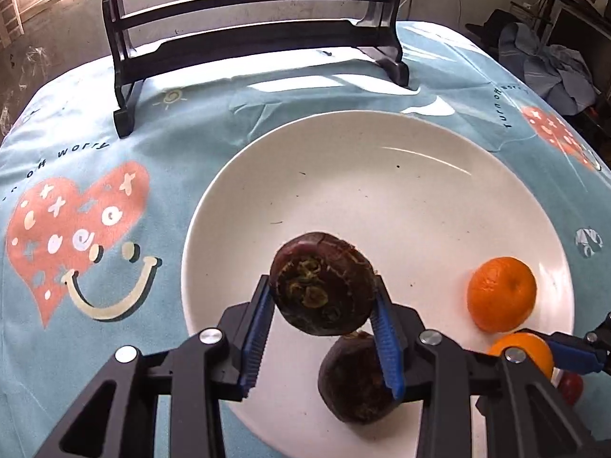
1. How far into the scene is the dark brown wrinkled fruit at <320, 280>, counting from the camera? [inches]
The distance from the camera to the dark brown wrinkled fruit at <320, 280> is 3.9 in.
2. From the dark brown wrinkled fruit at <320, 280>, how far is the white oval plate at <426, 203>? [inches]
From the dark brown wrinkled fruit at <320, 280> to the white oval plate at <426, 203> it is 5.7 in.
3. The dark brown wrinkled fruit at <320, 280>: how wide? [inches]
The dark brown wrinkled fruit at <320, 280> is approximately 1.5 in in width.
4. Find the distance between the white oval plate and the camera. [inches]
The white oval plate lies at roughly 8.5 in from the camera.
